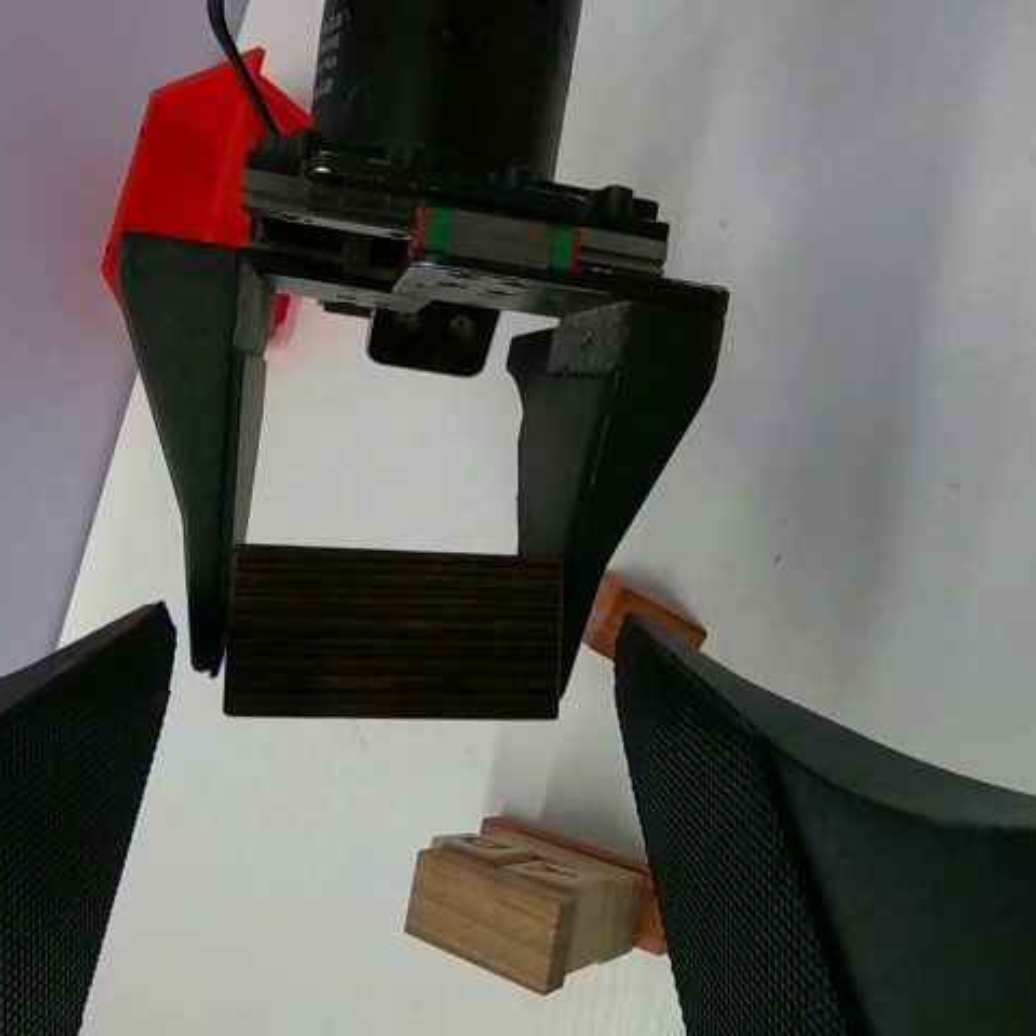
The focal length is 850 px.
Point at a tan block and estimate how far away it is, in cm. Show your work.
Position in the image: (516, 909)
Opposite edges: (412, 888), (569, 949)
Span in pixels = √((569 − 412)² + (949 − 888)²) = 168 px
Actual span ≈ 6.0 cm
Depth = focal length × actual span / span in pixels = 850 × 6.0 / 168 = 30.4 cm
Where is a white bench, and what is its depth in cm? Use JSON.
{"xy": [879, 324], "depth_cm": 34.5}
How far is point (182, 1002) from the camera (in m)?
0.48
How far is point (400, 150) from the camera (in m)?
0.17
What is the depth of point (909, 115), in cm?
35.8
